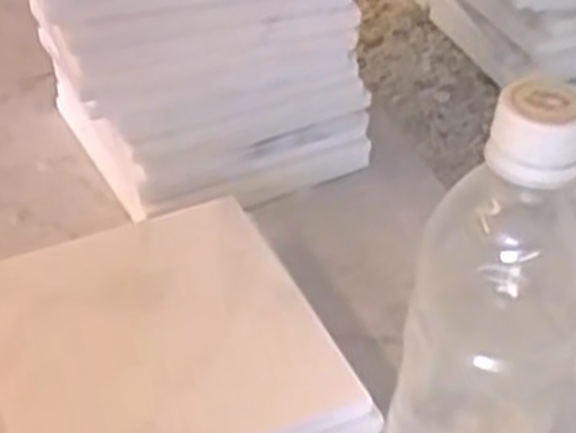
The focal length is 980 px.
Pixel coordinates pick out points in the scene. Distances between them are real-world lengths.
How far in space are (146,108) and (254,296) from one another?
0.12m

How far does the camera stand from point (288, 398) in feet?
1.45

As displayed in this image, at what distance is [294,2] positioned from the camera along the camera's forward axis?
20.12 inches

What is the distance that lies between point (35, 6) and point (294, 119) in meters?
0.18

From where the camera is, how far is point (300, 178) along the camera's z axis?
23.59 inches

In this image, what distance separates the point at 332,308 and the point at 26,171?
0.714 ft

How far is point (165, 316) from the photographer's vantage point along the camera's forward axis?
0.47 meters

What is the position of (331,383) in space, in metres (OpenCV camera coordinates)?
(0.019, 0.075, 0.441)

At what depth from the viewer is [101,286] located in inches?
18.97

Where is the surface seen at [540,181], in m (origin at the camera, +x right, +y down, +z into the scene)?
(0.080, -0.011, 0.318)

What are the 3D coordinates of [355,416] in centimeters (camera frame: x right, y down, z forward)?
(2.9, 8.8, 43.7)

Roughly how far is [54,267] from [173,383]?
9.3cm

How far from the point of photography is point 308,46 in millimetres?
532

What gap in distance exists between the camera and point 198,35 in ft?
1.63

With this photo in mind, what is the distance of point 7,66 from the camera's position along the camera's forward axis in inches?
28.11

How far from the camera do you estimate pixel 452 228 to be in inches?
14.19

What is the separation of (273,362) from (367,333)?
73mm
